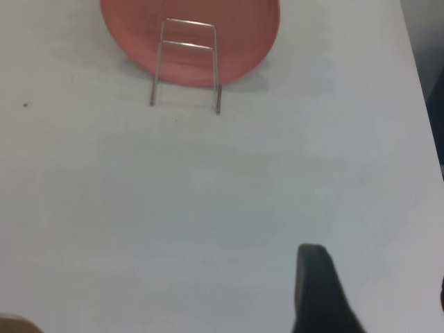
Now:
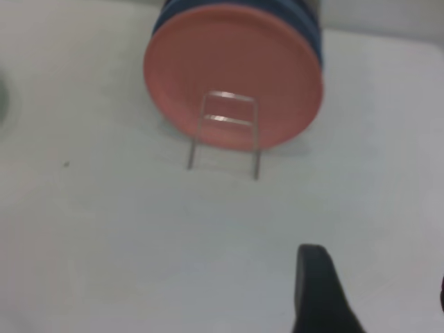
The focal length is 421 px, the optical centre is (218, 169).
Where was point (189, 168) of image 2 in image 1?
[150, 104]
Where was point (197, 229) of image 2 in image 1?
[161, 159]
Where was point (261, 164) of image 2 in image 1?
[222, 99]
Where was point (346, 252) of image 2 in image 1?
[305, 174]
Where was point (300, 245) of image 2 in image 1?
[262, 170]
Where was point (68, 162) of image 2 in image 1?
[25, 101]
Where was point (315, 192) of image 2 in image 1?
[275, 122]
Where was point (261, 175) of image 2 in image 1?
[222, 109]
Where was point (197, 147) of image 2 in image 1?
[158, 84]
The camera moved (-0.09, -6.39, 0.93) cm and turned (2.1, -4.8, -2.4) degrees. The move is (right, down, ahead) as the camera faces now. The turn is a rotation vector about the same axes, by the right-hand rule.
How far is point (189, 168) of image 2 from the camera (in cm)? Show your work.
Match in image 1: (150, 104)
Lens distortion: small
Corrected for the turn = (150, 104) rotated by (-2.1, 4.8, 2.4) degrees = (188, 118)
Parallax in y = 118 - 168 = -50 px
Pixels from centre = 118 - 169 = -51 px
Depth = (focal length · move down - pixels from centre · move ahead) / parallax = (421 · (-6.39) - (-51) · 0.93) / (-50) = (-2690.19 - (-47.43)) / (-50) = -2642.76 / (-50) = 52.9 cm
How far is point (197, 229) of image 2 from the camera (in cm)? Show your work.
Match in image 1: (161, 159)
Lens distortion: small
Corrected for the turn = (161, 159) rotated by (-2.1, 4.8, 2.4) degrees = (197, 173)
Parallax in y = 173 - 229 = -56 px
Pixels from centre = 173 - 169 = 4 px
Depth = (focal length · move down - pixels from centre · move ahead) / parallax = (421 · (-6.39) - 4 · 0.93) / (-56) = (-2690.19 - 3.72) / (-56) = -2693.91 / (-56) = 48.1 cm
